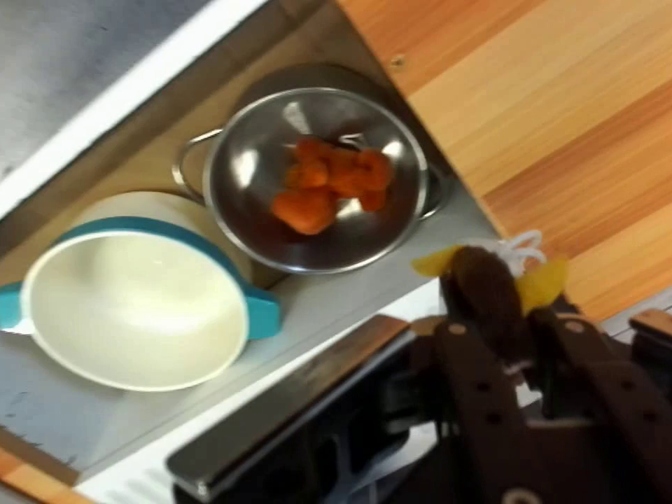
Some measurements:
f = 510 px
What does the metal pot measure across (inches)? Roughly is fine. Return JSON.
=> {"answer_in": 5}
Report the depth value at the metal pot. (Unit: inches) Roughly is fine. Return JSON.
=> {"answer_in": 11}
